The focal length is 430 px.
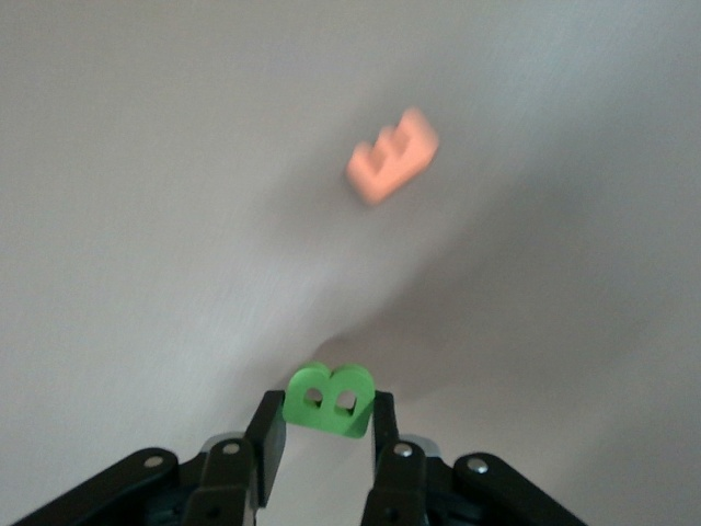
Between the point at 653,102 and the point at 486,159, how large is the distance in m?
0.069

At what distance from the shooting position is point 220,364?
0.176 metres

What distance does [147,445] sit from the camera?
0.179 meters

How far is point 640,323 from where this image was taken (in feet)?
0.562

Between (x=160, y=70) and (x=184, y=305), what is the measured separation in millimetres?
96

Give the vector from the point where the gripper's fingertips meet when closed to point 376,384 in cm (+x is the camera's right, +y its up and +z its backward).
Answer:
(2.0, 1.4, -1.1)

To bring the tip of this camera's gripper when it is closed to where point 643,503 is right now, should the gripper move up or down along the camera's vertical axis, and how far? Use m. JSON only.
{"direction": "down", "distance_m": 0.036}

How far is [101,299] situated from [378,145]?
0.428 feet

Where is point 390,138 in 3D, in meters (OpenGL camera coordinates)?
(0.014, 0.050, -0.164)

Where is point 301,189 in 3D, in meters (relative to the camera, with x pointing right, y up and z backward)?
(-0.021, 0.032, -0.171)

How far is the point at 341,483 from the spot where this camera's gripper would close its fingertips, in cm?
3.2

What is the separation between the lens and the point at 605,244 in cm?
17.0

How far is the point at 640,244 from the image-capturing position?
0.556ft

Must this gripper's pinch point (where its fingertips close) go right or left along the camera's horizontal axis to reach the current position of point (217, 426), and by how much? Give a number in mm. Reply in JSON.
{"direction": "left", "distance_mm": 47}

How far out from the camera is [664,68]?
0.544 ft

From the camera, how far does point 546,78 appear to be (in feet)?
0.548

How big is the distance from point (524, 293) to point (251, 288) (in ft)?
0.364

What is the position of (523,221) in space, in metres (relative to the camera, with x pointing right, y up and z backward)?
(0.068, 0.018, -0.170)

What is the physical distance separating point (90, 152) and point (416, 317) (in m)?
0.150

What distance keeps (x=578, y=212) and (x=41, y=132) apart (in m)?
0.221

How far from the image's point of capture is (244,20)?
0.552 ft

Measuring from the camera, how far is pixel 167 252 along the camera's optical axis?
174 mm
